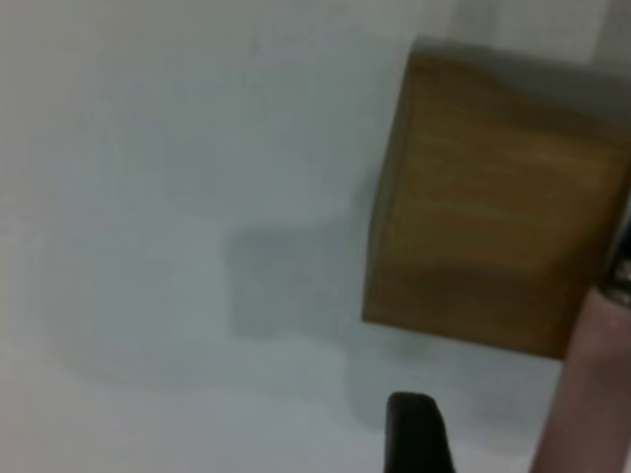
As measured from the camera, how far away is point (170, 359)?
0.146 meters

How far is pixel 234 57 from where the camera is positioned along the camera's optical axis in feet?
0.388

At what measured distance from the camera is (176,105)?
123mm

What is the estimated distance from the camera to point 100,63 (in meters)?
0.121

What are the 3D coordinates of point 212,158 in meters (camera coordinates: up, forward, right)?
(0.013, 0.126, -0.018)

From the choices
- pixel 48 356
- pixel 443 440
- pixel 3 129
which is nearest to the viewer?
pixel 443 440

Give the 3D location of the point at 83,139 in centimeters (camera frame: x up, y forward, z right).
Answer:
(1.7, 12.7, -4.0)

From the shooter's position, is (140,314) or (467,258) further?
(140,314)

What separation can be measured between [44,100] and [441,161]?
0.222 feet

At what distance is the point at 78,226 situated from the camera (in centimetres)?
13.4

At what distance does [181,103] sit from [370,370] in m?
0.061

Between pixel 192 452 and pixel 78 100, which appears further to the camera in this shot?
pixel 192 452

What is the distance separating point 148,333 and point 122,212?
2.6cm

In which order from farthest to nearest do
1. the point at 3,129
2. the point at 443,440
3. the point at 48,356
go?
1. the point at 48,356
2. the point at 3,129
3. the point at 443,440

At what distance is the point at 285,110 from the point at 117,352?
0.061m

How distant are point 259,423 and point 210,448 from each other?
0.013 m

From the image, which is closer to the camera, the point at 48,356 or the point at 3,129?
the point at 3,129

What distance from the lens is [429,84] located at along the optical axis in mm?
110

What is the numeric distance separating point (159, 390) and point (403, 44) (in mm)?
83

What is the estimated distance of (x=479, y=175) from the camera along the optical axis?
0.345 ft

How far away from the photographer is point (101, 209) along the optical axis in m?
0.132

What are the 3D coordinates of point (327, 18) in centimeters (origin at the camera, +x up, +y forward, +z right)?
(3.3, 11.5, 0.2)

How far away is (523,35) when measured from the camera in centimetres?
11.4
